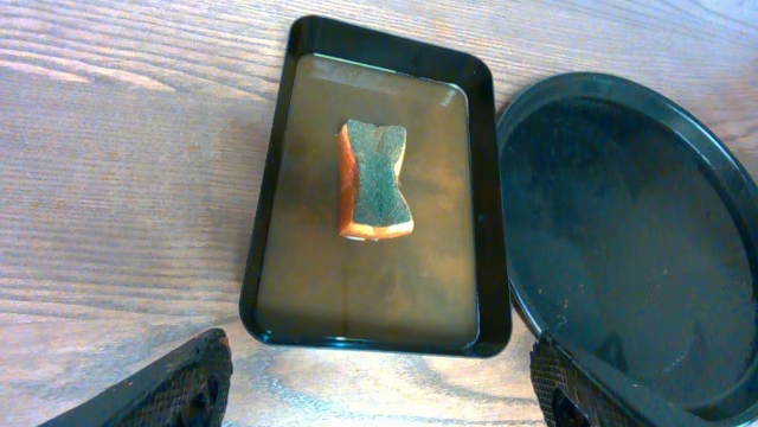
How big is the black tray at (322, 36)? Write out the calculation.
True span ≈ 27.1 cm
Opposite edges: (373, 349), (394, 36)
Span in the image = √((394 − 373)² + (349 − 36)²) = 314 px
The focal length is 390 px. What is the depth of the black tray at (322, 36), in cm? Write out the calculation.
Depth = focal length × true span / span in the image = 390 × 27.1 / 314 = 33.7 cm
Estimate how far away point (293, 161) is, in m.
0.317
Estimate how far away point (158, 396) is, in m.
0.067
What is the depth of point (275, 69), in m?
0.347
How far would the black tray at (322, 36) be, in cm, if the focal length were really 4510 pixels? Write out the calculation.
Depth = focal length × true span / span in the image = 4510 × 27.1 / 314 = 389.2 cm
